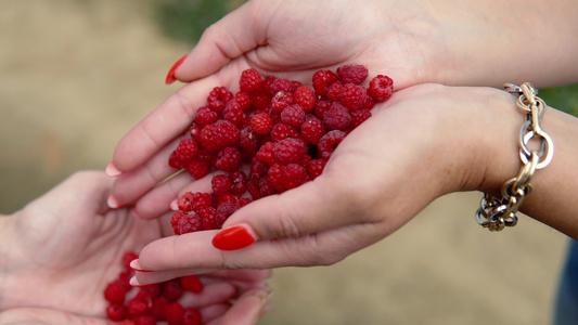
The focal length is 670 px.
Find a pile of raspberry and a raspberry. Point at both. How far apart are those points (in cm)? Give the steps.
Pile of raspberry: at (269, 139), depth ≈ 28.8 cm
Raspberry: at (219, 135), depth ≈ 28.2 cm
Difference across the image ≈ 2.1 cm
Depth difference = 28.8 − 28.2 = 0.6 cm
Distance = √(difference across the image² + depth difference²) = √(2.1² + 0.6²) = 2.2 cm
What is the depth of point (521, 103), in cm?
25.2
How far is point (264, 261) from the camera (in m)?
0.24
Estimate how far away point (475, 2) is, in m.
0.31
